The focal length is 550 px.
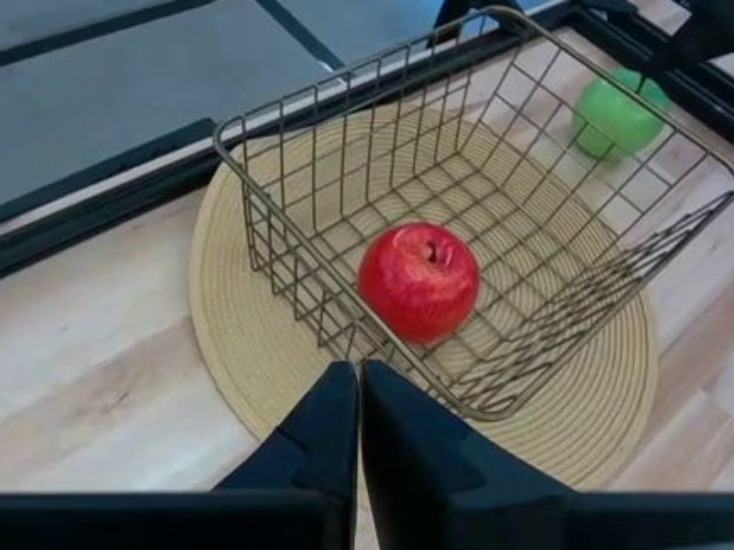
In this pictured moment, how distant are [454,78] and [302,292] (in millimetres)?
321

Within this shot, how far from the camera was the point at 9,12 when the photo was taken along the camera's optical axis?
5.809 feet

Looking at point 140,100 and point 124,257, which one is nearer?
point 124,257

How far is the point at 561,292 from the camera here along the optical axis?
0.46 meters

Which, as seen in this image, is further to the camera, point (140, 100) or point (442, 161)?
point (140, 100)

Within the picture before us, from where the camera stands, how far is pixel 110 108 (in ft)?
5.36

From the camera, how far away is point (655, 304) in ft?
1.58

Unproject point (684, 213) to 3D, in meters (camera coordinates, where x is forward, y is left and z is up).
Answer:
(0.556, -0.300, 0.058)

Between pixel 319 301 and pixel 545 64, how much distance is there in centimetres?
42.4

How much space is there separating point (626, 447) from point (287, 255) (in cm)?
27.8

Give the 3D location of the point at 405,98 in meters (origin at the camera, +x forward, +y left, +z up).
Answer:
(0.561, -0.037, 0.177)

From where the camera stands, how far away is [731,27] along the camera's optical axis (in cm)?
41.1

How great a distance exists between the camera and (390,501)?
81 millimetres

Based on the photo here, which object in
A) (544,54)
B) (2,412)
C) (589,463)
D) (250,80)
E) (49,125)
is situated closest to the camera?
(2,412)

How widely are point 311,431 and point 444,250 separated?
11.62 inches

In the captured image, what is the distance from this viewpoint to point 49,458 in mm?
302

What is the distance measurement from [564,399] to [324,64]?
1807mm

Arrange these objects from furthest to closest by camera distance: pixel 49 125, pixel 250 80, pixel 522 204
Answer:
pixel 250 80 > pixel 49 125 > pixel 522 204

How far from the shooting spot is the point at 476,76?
0.60 meters

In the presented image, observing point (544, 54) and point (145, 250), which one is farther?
point (544, 54)

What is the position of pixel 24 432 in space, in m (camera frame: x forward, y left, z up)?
(0.306, 0.207, -0.096)

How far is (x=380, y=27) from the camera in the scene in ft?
7.19

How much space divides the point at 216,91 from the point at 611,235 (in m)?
1.55
